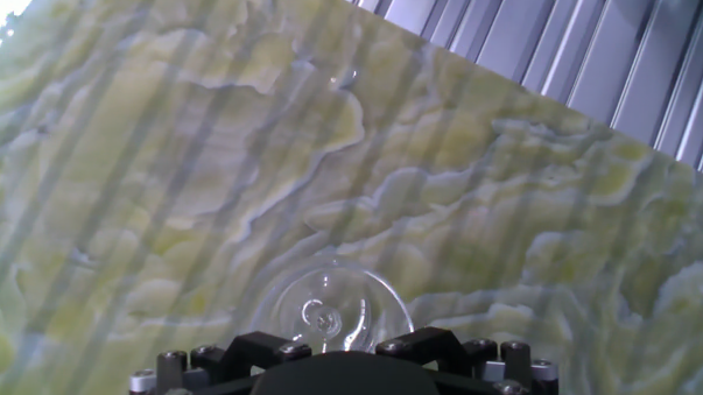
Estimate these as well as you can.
What's the distance to the tumbler at 330,311 from the camera position? Measure in cm.
37.6 centimetres
Can you measure the tumbler at 330,311 to the point at 86,211? Measure in cm.
18.4 centimetres
For this image, determine the depth of the point at 341,89. Measure in cm.
39.6 centimetres
